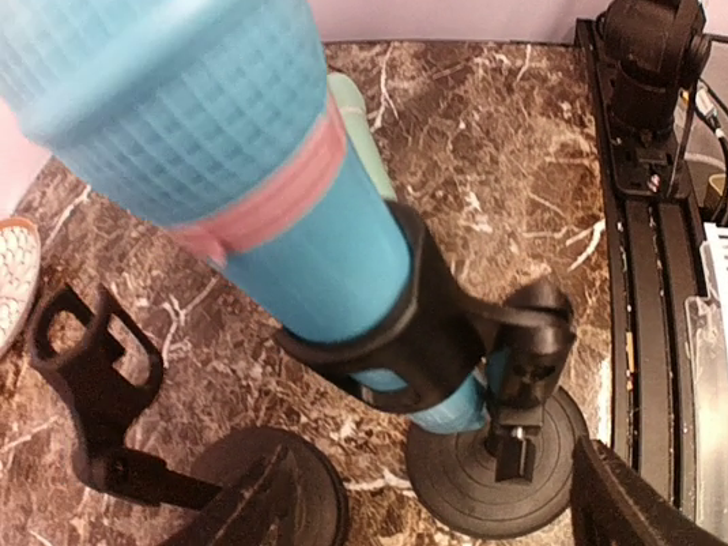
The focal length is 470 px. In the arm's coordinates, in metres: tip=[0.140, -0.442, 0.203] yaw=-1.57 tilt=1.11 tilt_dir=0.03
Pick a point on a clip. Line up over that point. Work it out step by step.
Clip: pixel (436, 336)
Where the gripper would land: (457, 516)
Offset right in the picture ≈ 0.002 m
Offset up in the picture ≈ 0.029 m
Picture right, in the arm's axes = (cos(yaw), sin(yaw)) = (cos(-1.57), sin(-1.57)) = (0.001, -1.000)
Picture up, in the arm's axes = (-sin(yaw), cos(yaw)) = (1.000, 0.001)
Move = offset right × picture right + offset up × picture up = 0.002 × (0.001, -1.000) + 0.029 × (1.000, 0.001) = (0.029, -0.002) m
New position = tip + move = (0.140, -0.442) + (0.029, -0.002) = (0.169, -0.444) m
Length of the move = √(0.029² + (-0.002)²) = 0.029 m
Lined up already (within 0.02 m)? 0.029 ≥ 0.02, so no
